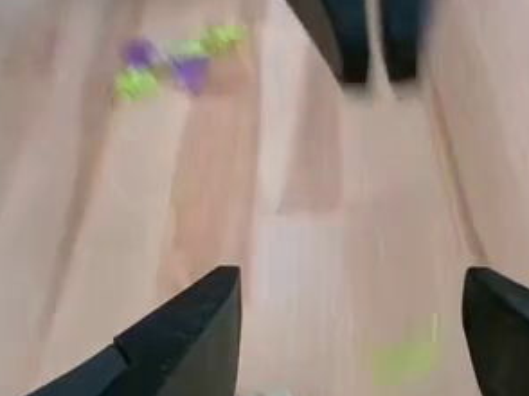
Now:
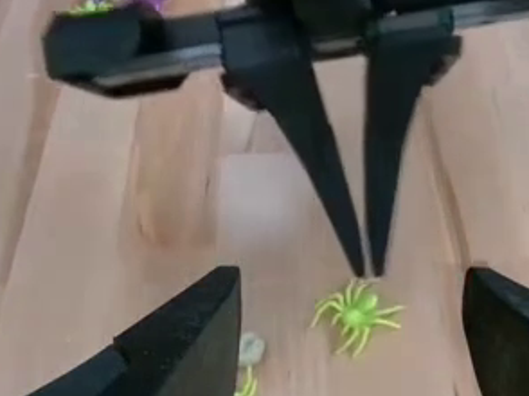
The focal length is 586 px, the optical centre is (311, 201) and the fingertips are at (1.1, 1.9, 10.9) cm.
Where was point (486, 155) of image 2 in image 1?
[517, 219]
